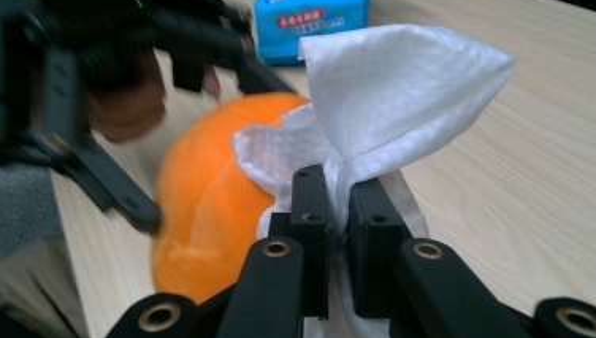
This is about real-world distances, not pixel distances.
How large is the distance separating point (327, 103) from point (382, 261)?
1.65 inches

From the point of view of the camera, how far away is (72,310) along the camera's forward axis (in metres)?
0.31

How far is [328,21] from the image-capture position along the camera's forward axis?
34.0cm

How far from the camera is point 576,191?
24.6cm

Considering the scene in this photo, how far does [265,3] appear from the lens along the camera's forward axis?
0.34 metres

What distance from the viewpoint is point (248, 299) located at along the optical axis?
0.180ft

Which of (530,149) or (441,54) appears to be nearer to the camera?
(441,54)

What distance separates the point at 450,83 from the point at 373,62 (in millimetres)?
21

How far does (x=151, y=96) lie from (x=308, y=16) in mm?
198

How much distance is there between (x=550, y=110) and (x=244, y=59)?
28.4 cm

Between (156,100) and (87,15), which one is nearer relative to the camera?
(87,15)

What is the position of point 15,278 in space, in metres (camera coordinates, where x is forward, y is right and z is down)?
(0.317, -0.262, 0.101)

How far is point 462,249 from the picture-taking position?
0.22 metres

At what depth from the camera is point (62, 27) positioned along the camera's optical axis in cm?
14.6

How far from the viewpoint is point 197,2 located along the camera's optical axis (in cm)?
18.1

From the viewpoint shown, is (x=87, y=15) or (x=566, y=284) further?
(x=566, y=284)

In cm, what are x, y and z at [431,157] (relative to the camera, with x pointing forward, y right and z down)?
(27.8, 10.8, -0.9)

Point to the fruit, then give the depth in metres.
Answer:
[208,192], 0.105 metres

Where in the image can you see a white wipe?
(389, 97)
